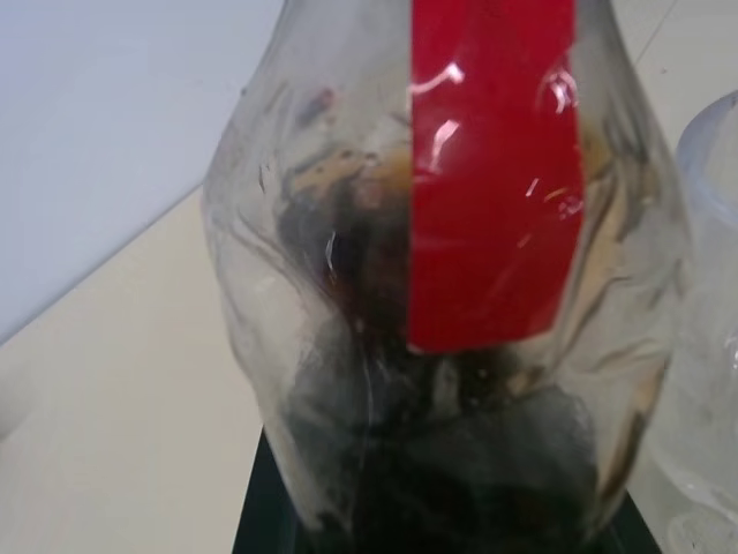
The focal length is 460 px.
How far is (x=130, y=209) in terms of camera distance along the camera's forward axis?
0.518 meters

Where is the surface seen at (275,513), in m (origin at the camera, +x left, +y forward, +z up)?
(0.013, 0.063, -0.033)

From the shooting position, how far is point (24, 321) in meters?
0.454

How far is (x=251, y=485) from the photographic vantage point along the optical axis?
66 mm

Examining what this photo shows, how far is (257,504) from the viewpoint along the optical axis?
0.064 meters

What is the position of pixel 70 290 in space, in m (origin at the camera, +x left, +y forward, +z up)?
(0.308, 0.467, -0.013)

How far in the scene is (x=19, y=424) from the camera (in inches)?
13.67

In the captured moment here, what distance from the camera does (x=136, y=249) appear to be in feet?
1.598

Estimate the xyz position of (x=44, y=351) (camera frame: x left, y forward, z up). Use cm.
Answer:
(29.2, 40.6, -6.6)

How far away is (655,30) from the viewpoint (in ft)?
1.623

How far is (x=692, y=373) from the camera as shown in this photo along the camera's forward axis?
0.719ft

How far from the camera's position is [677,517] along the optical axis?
187mm
